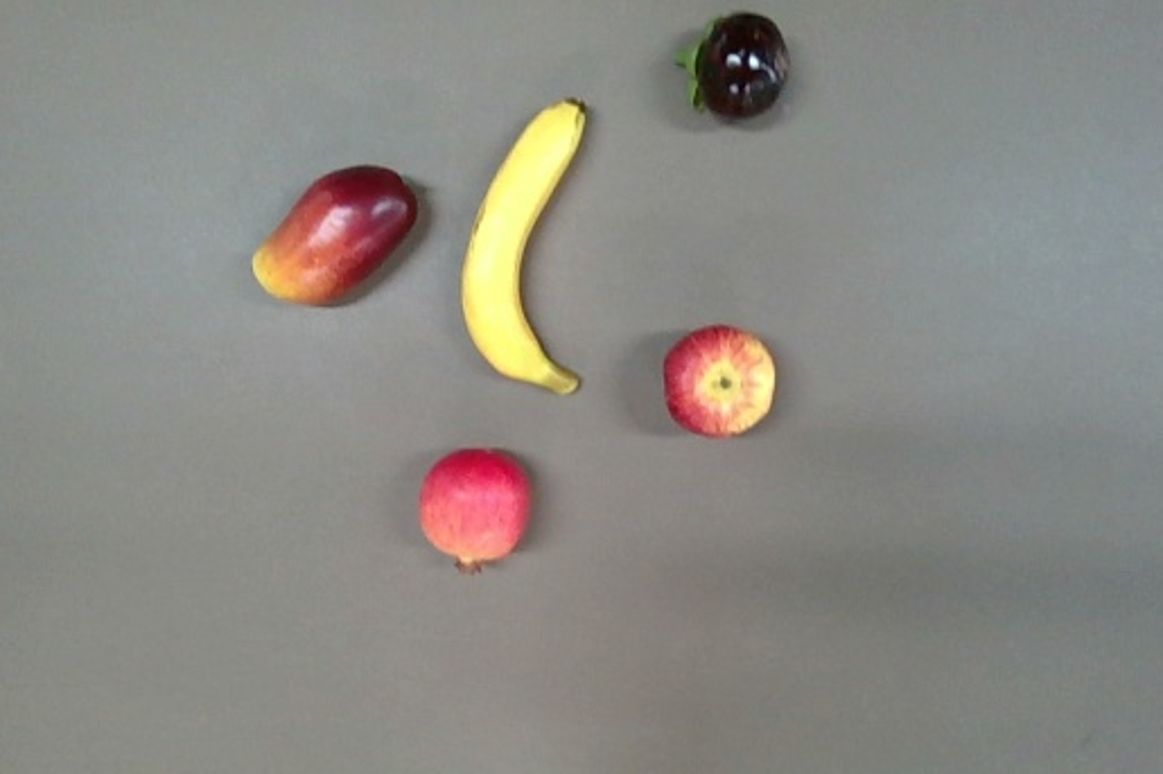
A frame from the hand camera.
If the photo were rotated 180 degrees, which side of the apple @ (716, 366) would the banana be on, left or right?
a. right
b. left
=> a.
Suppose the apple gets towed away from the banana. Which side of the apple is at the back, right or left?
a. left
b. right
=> a.
